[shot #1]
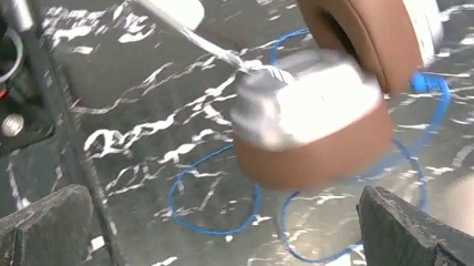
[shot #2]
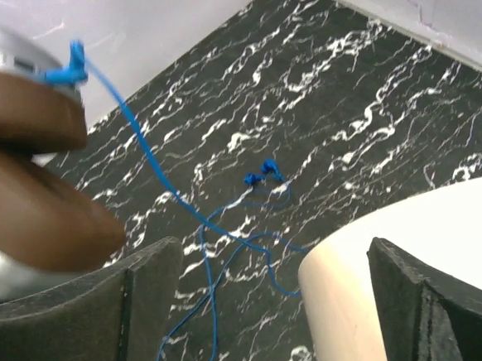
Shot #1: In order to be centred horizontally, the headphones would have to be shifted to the left.
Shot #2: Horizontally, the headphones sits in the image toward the left.
